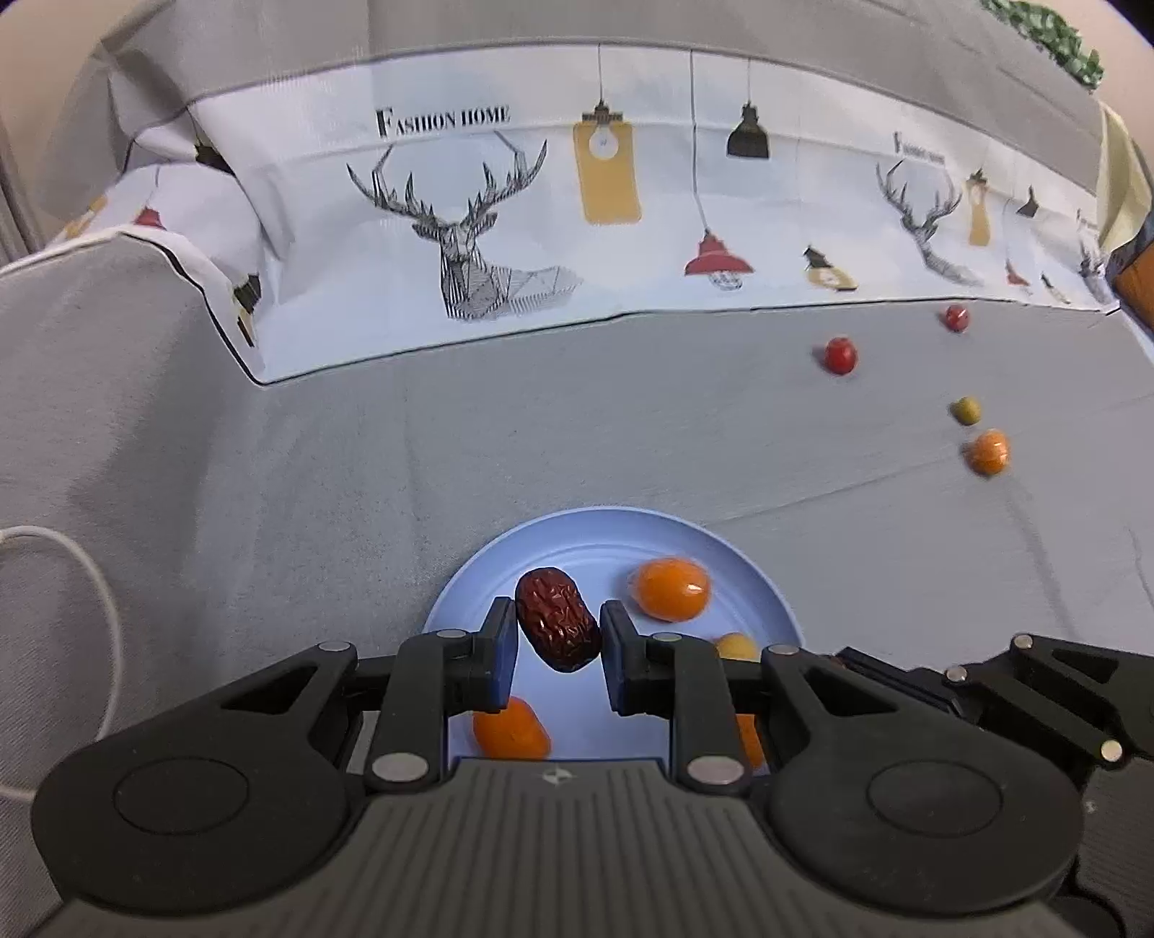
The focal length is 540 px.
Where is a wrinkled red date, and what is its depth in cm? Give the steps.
Pixel: (559, 626)
Edge pixels: (525, 636), (583, 603)
Apparent size = √((583 - 525)² + (636 - 603)²) = 67 px
Real size ≈ 1.8 cm
Depth = focal length · real size / apparent size = 540 · 1.8 / 67 = 14.5 cm
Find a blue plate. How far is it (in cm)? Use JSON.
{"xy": [598, 545], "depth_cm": 29.4}
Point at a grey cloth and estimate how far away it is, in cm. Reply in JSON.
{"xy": [250, 522], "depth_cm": 30.5}
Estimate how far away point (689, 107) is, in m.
0.44
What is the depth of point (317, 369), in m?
0.40
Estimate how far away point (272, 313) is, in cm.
40.4
